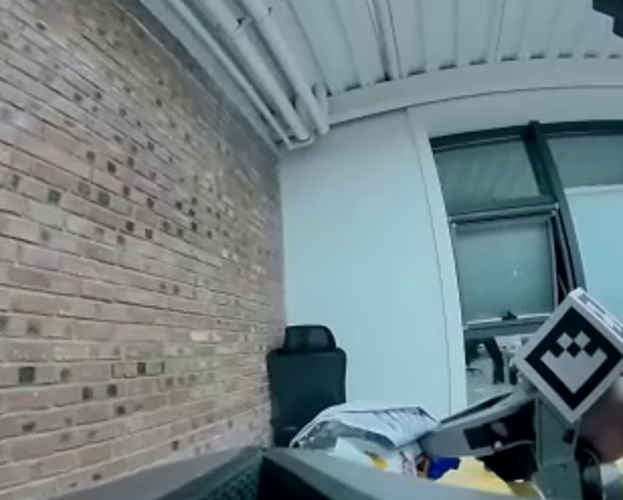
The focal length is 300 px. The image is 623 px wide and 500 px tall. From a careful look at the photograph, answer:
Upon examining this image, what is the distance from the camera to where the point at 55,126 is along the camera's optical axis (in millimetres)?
676

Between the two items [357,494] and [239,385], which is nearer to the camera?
[357,494]

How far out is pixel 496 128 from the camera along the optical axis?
2444mm

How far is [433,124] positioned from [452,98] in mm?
254

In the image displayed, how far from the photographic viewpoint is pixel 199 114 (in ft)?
4.758

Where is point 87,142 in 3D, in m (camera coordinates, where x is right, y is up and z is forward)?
(-0.666, 0.358, 0.784)

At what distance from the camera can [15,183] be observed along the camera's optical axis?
1.790 feet

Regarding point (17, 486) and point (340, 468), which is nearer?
point (340, 468)

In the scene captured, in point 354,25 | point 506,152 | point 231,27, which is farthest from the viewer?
point 506,152

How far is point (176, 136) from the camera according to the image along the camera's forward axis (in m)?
1.243

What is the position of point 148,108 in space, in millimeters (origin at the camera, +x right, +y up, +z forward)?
(-621, 588, 1084)

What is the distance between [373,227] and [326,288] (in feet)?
1.724

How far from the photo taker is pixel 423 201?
2.090m

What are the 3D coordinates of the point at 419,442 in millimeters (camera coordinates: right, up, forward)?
(109, -177, 251)

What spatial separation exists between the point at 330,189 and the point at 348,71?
90.0 centimetres

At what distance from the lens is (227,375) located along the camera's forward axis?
4.210ft

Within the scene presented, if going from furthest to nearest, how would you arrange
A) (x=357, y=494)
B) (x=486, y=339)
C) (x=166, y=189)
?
(x=486, y=339) → (x=166, y=189) → (x=357, y=494)

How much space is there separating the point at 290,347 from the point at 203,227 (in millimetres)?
917

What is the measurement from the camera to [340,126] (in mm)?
2451

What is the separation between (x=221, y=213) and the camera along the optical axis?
1.492 m

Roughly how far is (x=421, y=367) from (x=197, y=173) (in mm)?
1675

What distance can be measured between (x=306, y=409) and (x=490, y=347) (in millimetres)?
1432

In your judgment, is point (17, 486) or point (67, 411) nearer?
point (17, 486)
